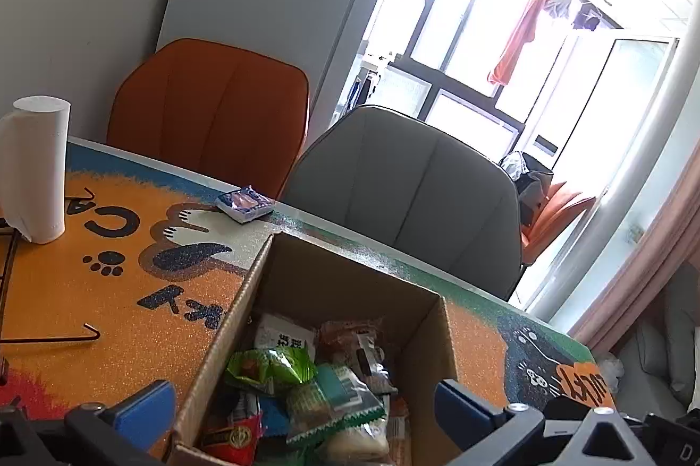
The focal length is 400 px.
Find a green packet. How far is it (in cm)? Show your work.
Position in the image: (273, 369)
Edges: (228, 375), (314, 365)
Size in pixels = sqrt((314 - 228)**2 + (375 - 365)**2) = 87 px
Actual size ~ 5.8 cm
Distance = focal length * actual size / size in pixels = 400 * 5.8 / 87 = 26.7 cm
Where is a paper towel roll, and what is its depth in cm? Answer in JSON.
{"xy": [28, 141], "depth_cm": 27.4}
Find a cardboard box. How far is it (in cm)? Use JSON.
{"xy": [297, 280], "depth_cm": 33.3}
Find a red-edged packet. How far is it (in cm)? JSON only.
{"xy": [235, 443], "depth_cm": 21.0}
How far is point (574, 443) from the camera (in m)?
0.068
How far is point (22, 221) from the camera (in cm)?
31.9
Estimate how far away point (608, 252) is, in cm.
157.8
